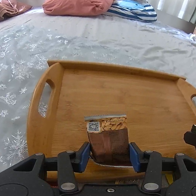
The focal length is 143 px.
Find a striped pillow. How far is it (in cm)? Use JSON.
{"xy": [132, 9], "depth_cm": 96.1}
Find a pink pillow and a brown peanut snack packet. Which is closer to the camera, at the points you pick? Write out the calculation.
Pink pillow: pixel (77, 3), depth: about 73.2 cm
Brown peanut snack packet: pixel (108, 138), depth: about 15.5 cm
Depths: 15.5 < 73.2
Answer: brown peanut snack packet
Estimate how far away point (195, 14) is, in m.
1.193
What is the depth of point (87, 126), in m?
0.163
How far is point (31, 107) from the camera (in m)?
0.175
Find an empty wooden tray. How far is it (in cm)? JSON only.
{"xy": [130, 93], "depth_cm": 28.8}
